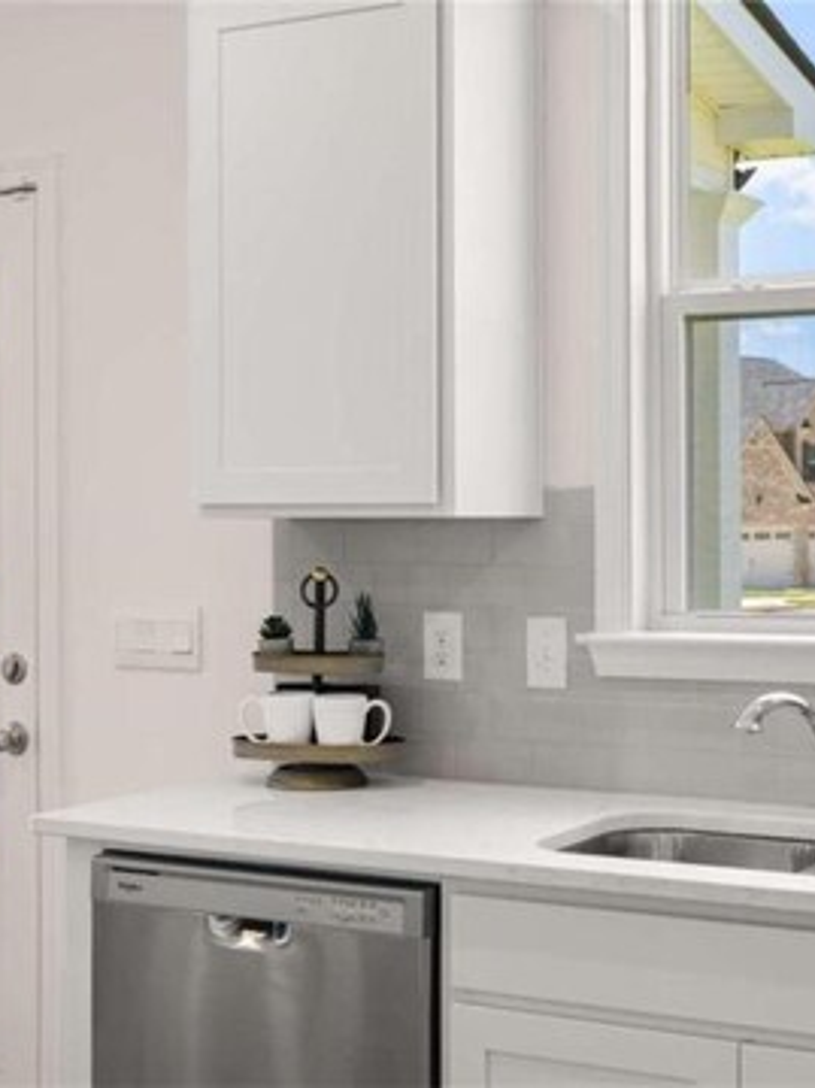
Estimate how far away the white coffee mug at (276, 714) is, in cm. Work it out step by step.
Endpoints: (240, 717), (312, 717)
Physical size ≈ 12.2 cm
Size in the image = 312 - 240 = 72 px
Focal length ≈ 1850 px
Depth = focal length · physical size / size in the image = 1850 · 12.2 / 72 = 313.5 cm
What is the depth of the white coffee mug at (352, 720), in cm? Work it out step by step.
Endpoints: (312, 720), (393, 720)
Physical size ≈ 13.5 cm
Size in the image = 393 - 312 = 81 px
Depth = focal length · physical size / size in the image = 1850 · 13.5 / 81 = 308.3 cm
